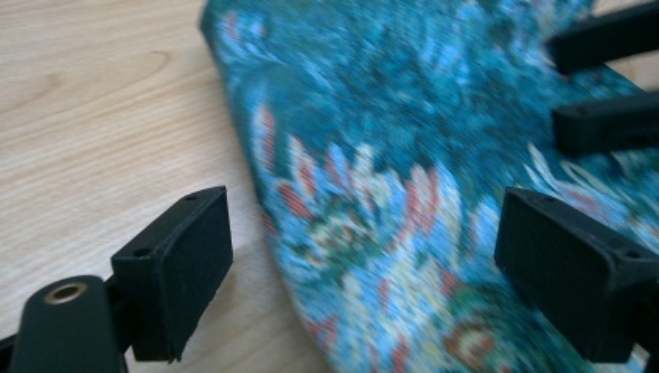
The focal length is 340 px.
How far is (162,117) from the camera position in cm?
13.1

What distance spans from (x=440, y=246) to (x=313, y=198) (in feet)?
0.14

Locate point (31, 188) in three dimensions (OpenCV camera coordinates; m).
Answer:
(-0.097, 0.001, 0.109)

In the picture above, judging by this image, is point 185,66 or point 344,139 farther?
point 185,66

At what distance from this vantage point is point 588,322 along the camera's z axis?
0.204ft

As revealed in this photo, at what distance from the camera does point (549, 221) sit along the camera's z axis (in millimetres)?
72

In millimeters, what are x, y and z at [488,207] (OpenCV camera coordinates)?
(55, 7, 117)

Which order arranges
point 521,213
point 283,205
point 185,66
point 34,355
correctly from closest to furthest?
point 34,355 < point 521,213 < point 283,205 < point 185,66

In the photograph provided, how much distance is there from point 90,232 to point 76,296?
0.06m

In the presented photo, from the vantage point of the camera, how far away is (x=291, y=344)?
98 millimetres

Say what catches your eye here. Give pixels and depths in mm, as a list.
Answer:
- cloth (389, 117): 128 mm

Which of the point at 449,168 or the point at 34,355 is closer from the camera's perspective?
the point at 34,355

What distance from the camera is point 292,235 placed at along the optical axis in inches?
3.91

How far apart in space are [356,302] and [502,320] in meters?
0.04

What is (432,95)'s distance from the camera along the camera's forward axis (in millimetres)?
138

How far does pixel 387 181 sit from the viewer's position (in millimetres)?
112

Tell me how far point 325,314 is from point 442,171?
0.06m

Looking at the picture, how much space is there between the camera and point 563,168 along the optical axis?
13.4 centimetres
